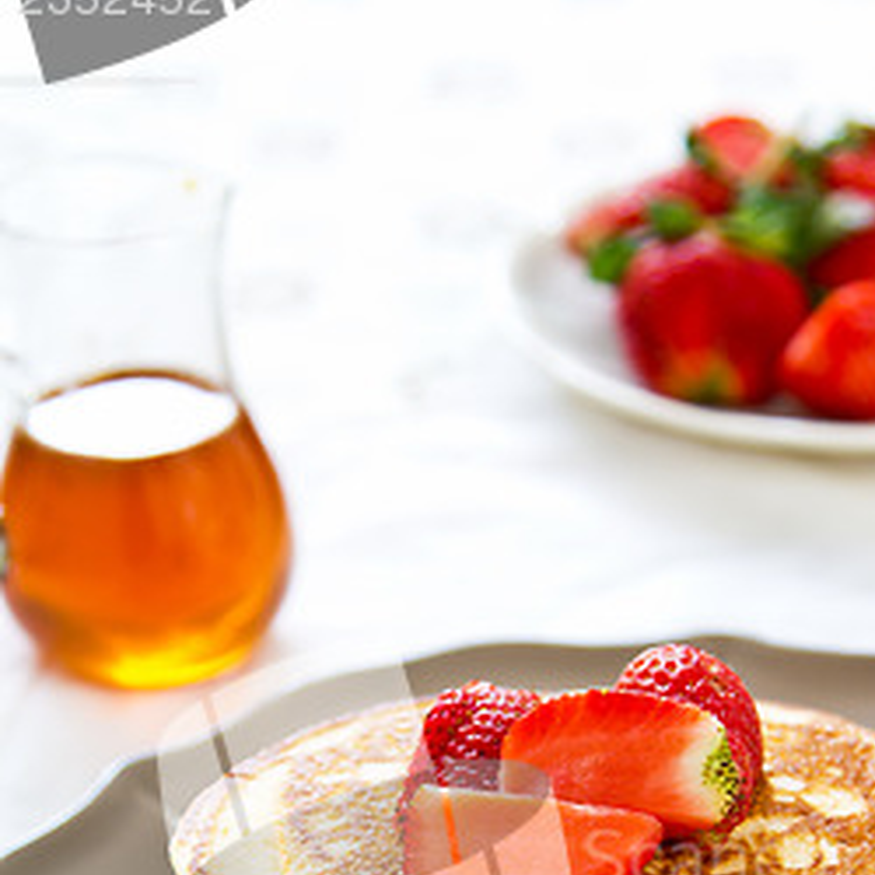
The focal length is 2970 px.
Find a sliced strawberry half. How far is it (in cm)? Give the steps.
Position in the image: (523, 852)
Edges: (404, 841), (649, 859)
Span in pixels = √((649 - 404)² + (859 - 841)²) = 246 px
Physical span ≈ 3.6 cm
Distance from the camera = focal length · physical span / span in pixels = 2970 · 3.6 / 246 = 43.5 cm
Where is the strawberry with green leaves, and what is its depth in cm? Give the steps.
Position in the image: (624, 757)
Edges: (505, 740), (740, 778)
Span in pixels = √((740 - 505)² + (778 - 740)²) = 238 px
Physical span ≈ 3.5 cm
Distance from the camera = focal length · physical span / span in pixels = 2970 · 3.5 / 238 = 43.7 cm
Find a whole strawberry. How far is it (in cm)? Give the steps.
Position in the image: (708, 320)
Edges: (621, 292), (785, 341)
Span in pixels = √((785 - 621)² + (341 - 292)²) = 171 px
Physical span ≈ 3.7 cm
Distance from the camera = focal length · physical span / span in pixels = 2970 · 3.7 / 171 = 64.3 cm
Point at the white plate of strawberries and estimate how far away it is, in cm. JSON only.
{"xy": [792, 285], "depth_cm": 64.2}
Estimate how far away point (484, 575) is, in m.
0.616
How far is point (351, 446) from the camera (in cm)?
66.3
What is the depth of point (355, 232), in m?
0.754
